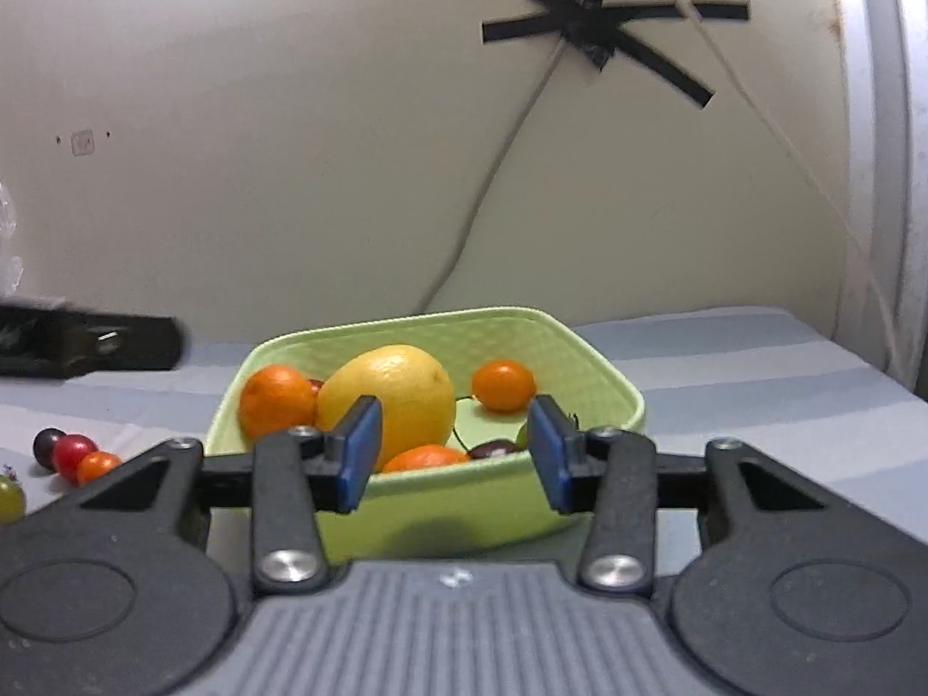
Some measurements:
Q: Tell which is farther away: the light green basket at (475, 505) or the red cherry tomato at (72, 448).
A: red cherry tomato
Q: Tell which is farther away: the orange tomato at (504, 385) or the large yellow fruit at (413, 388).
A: orange tomato
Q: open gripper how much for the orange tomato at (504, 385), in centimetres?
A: 3.5
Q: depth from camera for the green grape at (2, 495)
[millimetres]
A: 197
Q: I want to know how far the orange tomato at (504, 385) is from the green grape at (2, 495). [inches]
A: 11.1
